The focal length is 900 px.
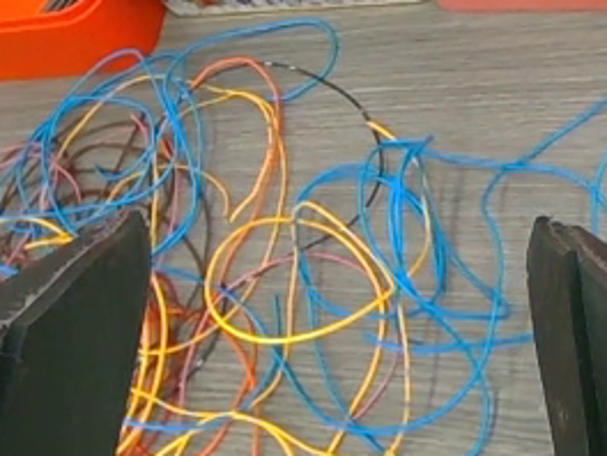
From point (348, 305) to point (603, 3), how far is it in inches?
7.24

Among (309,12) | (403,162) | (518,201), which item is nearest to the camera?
(518,201)

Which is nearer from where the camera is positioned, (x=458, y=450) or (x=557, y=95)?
(x=458, y=450)

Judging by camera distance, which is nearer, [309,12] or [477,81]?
[477,81]

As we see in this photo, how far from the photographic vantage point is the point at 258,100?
18.33 inches

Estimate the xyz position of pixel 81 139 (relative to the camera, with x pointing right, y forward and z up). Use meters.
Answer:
(-0.125, 0.512, 0.051)

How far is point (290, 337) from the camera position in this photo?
0.411 meters

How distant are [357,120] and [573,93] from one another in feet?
0.347

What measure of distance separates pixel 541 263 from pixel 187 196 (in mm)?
333

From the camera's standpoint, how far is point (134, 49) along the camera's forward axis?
0.510 m

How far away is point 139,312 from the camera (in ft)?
0.486

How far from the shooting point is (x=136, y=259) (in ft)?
0.476

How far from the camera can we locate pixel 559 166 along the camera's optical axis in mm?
394

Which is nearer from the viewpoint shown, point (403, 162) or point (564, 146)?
point (564, 146)

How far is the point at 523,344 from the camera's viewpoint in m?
0.374

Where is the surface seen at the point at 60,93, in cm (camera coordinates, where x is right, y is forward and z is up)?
(-14.3, 53.5, 8.0)

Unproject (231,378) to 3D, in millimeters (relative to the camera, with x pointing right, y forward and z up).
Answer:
(-32, 421, -68)

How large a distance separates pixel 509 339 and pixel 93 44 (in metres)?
0.279

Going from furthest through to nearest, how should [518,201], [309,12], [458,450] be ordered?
[309,12], [518,201], [458,450]

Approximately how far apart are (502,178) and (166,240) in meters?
0.168

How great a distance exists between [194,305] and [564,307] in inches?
12.64

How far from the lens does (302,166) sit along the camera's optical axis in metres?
0.448

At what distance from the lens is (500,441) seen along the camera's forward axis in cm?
36.4
